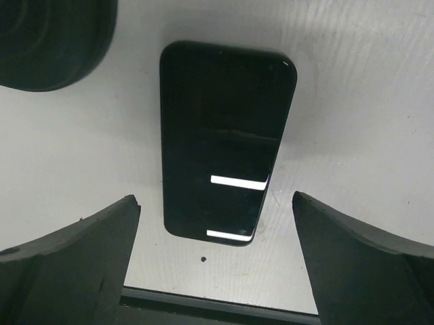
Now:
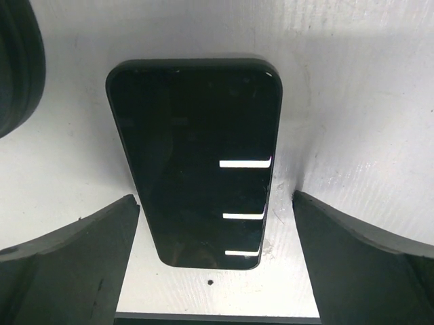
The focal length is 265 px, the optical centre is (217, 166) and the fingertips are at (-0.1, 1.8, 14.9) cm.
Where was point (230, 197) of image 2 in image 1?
[237, 168]
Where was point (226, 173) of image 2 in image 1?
[239, 146]
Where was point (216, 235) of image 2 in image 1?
[219, 204]
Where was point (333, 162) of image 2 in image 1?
[327, 151]
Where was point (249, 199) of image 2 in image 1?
[254, 172]
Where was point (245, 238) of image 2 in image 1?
[244, 213]
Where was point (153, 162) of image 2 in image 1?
[181, 129]
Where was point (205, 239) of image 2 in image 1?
[209, 208]
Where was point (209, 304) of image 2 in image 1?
[197, 284]
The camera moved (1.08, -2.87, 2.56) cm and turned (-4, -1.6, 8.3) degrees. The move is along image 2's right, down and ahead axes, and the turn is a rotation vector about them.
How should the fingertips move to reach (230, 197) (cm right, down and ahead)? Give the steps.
Same point in image 1: (237, 168)
Lens distortion: small
Corrected for the turn = (237, 168) rotated by (4, 1.6, -8.3) degrees = (243, 146)
Shift in y = 146 - 197 = -51 px
Pixels from centre = 146 - 166 = -20 px
Depth = (focal length * move down - pixels from centre * move ahead) / shift = (265 * (-2.87) - (-20) * 2.56) / (-51) = (-760.55 - (-51.2)) / (-51) = -709.35 / (-51) = 13.9 cm
Right of the camera = (x - centre x) * depth / focal length = (230 - 217) * 13.9 / 265 = 0.7 cm
Down from the camera = (y - centre y) * depth / focal length = (197 - 166) * 13.9 / 265 = 1.6 cm
From the fingertips = (right, down, depth) - fingertips = (0.7, 1.6, 13.9) - (-0.1, 1.8, 14.9) = (0.8, -0.2, -1.0) cm
Is that point where the fingertips would close? yes
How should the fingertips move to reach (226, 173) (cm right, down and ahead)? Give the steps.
Same point in image 1: (239, 146)
Lens distortion: small
Corrected for the turn = (239, 146) rotated by (4, 1.6, -8.3) degrees = (242, 124)
Shift in y = 124 - 173 = -49 px
Pixels from centre = 124 - 166 = -42 px
Depth = (focal length * move down - pixels from centre * move ahead) / shift = (265 * (-2.87) - (-42) * 2.56) / (-49) = (-760.55 - (-107.52)) / (-49) = -653.03 / (-49) = 13.3 cm
Right of the camera = (x - centre x) * depth / focal length = (226 - 217) * 13.3 / 265 = 0.5 cm
Down from the camera = (y - centre y) * depth / focal length = (173 - 166) * 13.3 / 265 = 0.4 cm
From the fingertips = (right, down, depth) - fingertips = (0.5, 0.4, 13.3) - (-0.1, 1.8, 14.9) = (0.6, -1.4, -1.6) cm
Is that point where the fingertips would close? no
